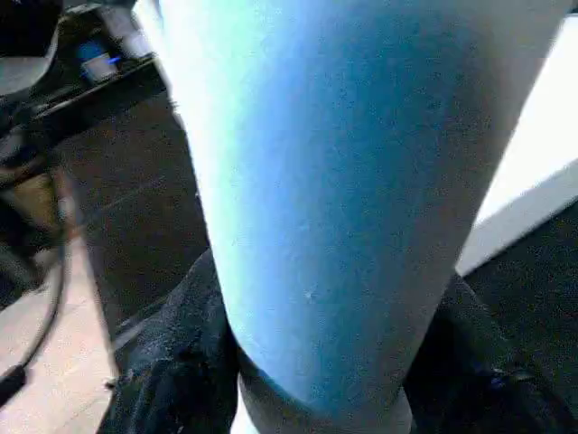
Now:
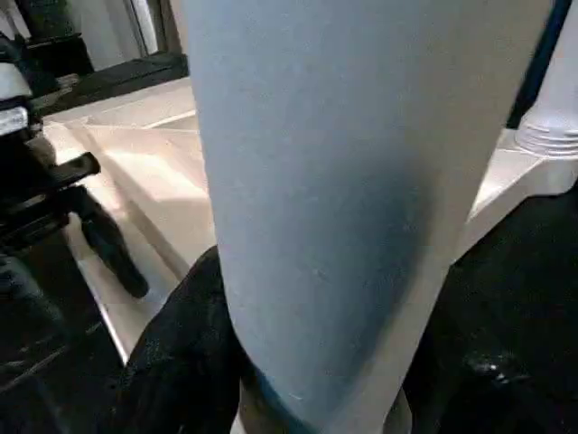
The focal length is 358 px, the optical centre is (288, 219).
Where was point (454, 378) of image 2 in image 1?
on the gripper
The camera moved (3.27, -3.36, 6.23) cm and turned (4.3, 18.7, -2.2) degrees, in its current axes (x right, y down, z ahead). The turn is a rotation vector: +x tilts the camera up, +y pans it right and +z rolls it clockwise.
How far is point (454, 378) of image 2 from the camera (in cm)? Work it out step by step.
Match in image 1: it moves with the camera, so can't triangulate
Depth by eye ~ 6.6 cm
